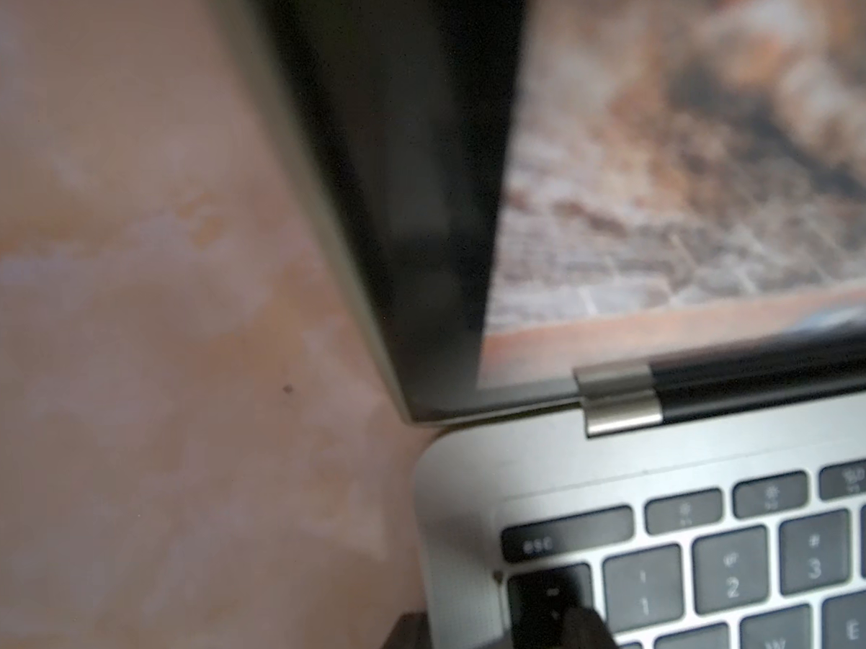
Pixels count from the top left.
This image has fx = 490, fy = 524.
Q: how far to the laptop from the fingertips
Answer in a sentence.
A: The distance from the fingertips to the laptop is 7.2 centimetres.
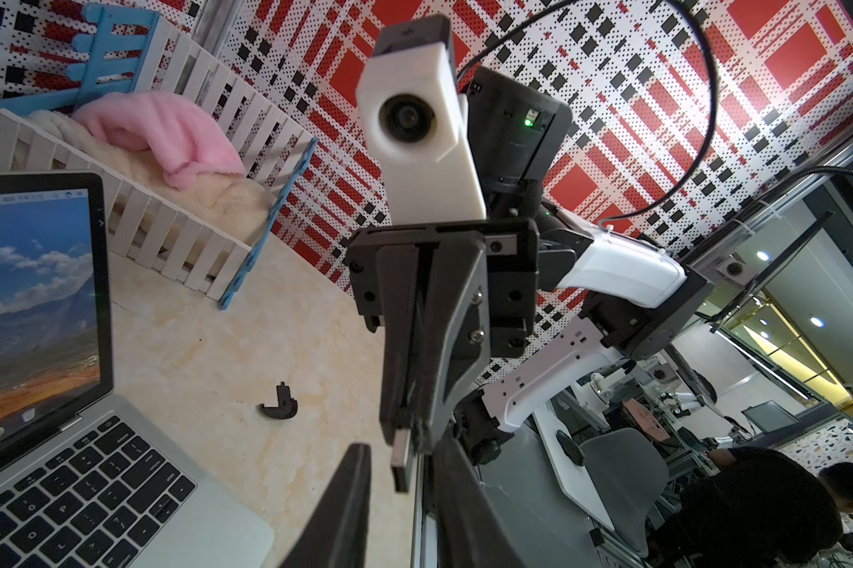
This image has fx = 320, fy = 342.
Q: how far to the laptop from the fingertips
Answer in a sentence.
A: The distance from the fingertips to the laptop is 32.2 centimetres.
